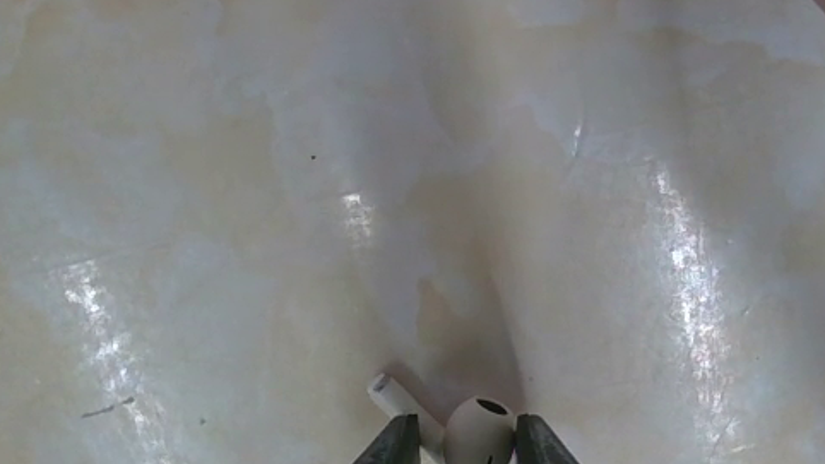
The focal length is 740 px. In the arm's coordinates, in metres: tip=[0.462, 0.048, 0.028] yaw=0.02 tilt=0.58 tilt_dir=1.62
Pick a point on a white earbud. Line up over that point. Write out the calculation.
White earbud: at (469, 447)
Where the gripper would land: (469, 423)
Offset right in the image ~ 0.000 m
Offset up in the image ~ -0.005 m
Image right, in the arm's axes = (cos(yaw), sin(yaw)) = (cos(0.02), sin(0.02)) = (1.000, 0.020)
Image up, in the arm's axes = (-sin(yaw), cos(yaw)) = (-0.020, 1.000)
Move = offset right * image right + offset up * image up = 0.000 * (1.000, 0.020) + (-0.005) * (-0.020, 1.000) = (0.000, -0.005) m
Goal = tip + move = (0.462, 0.048) + (0.000, -0.005) = (0.462, 0.043) m
Length of the move = sqrt(0.000**2 + (-0.005)**2) = 0.005 m
Already lined up (within 0.02 m)? 0.005 < 0.02, so yes
